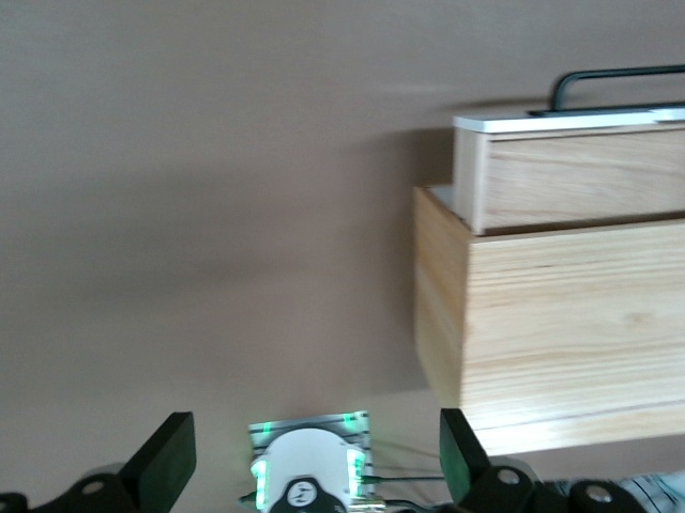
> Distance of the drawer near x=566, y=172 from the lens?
14.9 inches
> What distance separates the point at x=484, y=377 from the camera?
16.1 inches
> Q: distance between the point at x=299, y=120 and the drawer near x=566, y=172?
11.6 inches
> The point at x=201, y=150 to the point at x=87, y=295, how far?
10.3 inches
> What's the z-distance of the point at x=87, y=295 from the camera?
22.1 inches
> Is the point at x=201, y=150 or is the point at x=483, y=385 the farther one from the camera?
The point at x=201, y=150
